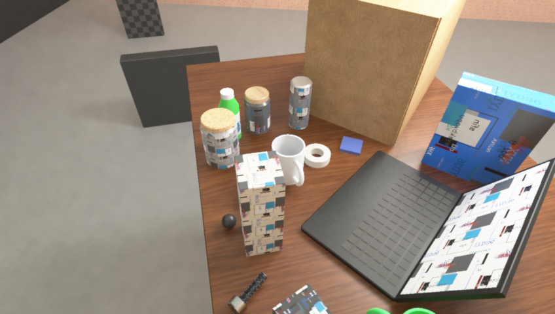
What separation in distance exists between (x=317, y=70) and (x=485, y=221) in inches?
19.08

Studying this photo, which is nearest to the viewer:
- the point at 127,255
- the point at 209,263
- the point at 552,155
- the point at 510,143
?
the point at 209,263

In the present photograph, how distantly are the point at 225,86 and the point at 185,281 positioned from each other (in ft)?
3.056

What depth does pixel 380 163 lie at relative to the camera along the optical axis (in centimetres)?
73.8

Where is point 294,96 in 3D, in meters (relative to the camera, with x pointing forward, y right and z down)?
(0.765, 0.042, -0.147)

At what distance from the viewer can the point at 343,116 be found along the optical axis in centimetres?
82.6

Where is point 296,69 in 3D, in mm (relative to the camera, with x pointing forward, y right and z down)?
(1067, 65, -297)

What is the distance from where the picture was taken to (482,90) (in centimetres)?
59.2

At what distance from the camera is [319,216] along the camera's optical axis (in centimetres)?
62.9

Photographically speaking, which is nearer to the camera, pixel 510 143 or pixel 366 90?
pixel 510 143

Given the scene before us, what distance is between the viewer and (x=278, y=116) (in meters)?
0.877

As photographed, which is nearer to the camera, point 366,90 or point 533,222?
point 533,222

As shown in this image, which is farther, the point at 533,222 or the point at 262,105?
the point at 262,105

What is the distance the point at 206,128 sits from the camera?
0.652 meters

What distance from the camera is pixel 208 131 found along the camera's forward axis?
25.74 inches

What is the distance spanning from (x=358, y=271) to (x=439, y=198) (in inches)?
10.11

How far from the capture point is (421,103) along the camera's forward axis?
0.933 meters

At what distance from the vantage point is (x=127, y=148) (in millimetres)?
2031

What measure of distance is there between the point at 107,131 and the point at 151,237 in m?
0.962

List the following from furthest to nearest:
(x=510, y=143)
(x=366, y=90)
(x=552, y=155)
1. (x=552, y=155)
2. (x=366, y=90)
3. (x=510, y=143)

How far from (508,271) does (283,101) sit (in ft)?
2.227

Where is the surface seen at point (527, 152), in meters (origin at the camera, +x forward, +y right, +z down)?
(0.609, 0.483, -0.009)

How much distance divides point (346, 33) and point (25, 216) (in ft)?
6.079
